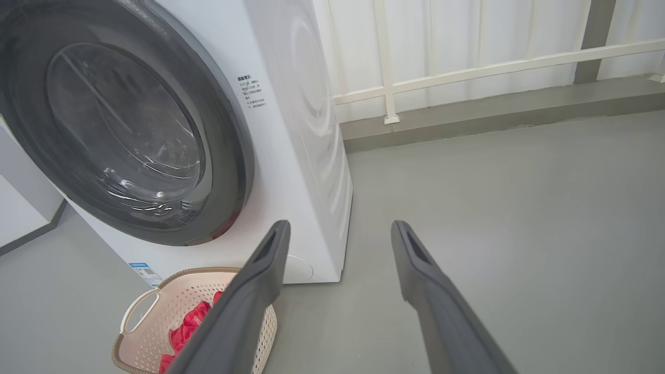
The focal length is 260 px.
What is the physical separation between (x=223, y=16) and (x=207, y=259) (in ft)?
1.786

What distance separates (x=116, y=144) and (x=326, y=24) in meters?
1.039

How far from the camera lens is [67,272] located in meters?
1.049

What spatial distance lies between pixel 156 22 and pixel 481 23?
4.341ft

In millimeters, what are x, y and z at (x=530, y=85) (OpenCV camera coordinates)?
(989, -624, 1244)

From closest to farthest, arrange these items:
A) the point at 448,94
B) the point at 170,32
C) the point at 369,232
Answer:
the point at 170,32 < the point at 369,232 < the point at 448,94

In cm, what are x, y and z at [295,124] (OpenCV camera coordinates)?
(-6.8, -15.2, 45.4)

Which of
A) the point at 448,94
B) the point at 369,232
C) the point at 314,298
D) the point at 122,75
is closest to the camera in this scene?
the point at 122,75

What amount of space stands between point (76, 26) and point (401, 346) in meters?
0.774

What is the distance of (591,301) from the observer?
49.3 cm

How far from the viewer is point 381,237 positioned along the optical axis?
2.588 ft

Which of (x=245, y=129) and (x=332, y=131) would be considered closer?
(x=245, y=129)

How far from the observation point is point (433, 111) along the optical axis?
1.329 m

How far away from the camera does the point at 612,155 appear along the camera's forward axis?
0.838 m

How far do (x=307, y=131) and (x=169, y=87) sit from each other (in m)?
0.241

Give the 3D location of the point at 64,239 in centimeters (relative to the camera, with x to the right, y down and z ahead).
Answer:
(-147.2, 16.4, 132.2)

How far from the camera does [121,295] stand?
2.791 feet

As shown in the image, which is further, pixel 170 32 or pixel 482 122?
pixel 482 122

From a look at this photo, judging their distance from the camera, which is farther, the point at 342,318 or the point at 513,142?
the point at 513,142

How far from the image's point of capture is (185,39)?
1.135 feet

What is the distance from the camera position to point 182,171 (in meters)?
0.538

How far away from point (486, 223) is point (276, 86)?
2.212 feet

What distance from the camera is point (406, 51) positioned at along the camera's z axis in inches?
47.72
